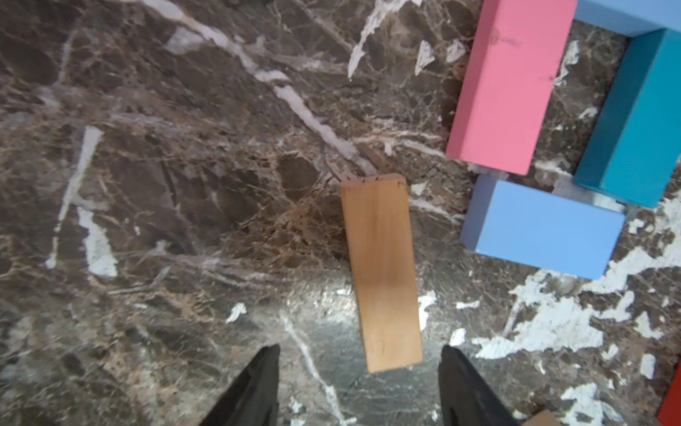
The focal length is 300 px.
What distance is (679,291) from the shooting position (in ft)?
0.467

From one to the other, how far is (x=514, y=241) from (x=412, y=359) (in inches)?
2.45

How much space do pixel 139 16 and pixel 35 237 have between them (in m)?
0.088

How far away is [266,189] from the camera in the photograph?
0.121 m

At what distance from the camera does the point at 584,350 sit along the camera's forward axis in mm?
147

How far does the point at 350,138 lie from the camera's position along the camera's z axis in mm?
118

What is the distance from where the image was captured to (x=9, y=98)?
11.0 centimetres

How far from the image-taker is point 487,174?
0.124 m

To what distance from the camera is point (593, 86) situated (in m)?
0.117

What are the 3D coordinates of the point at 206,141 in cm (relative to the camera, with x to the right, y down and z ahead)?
(-5.1, -2.6, 11.6)

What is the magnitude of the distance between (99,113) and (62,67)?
18mm

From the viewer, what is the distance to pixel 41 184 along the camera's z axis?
0.117m

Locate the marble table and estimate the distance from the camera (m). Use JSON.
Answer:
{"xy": [128, 160], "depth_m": 0.117}

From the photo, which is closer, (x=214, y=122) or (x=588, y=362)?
(x=214, y=122)

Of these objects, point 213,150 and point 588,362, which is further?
point 588,362

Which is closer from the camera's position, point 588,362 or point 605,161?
point 605,161

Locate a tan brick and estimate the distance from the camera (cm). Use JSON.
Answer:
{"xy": [380, 270], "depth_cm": 11.6}

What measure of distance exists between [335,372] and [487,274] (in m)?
0.083

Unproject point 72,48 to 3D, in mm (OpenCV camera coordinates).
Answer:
(-93, -54, 107)
